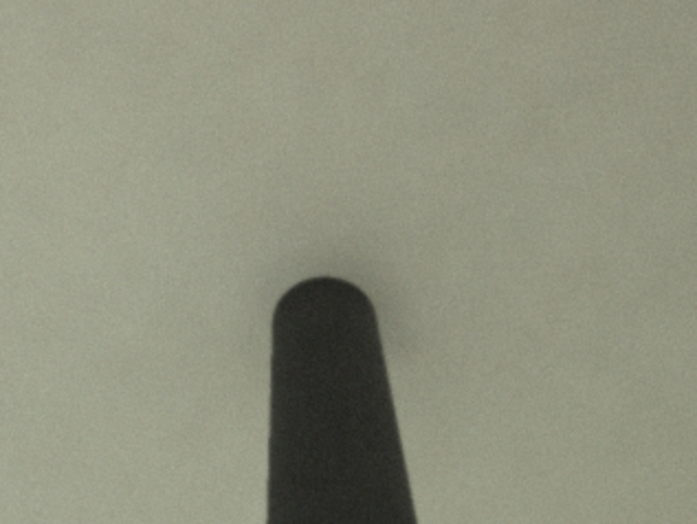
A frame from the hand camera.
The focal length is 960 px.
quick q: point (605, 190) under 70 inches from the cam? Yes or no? Yes
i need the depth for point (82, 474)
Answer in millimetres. About 878 millimetres.
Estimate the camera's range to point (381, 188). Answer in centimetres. The camera is 78.7 centimetres from point (381, 188).
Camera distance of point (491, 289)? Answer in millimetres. I'd estimate 828 millimetres.
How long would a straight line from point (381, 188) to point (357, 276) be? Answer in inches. Best guess: 3.1 inches.
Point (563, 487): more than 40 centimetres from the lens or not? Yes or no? Yes
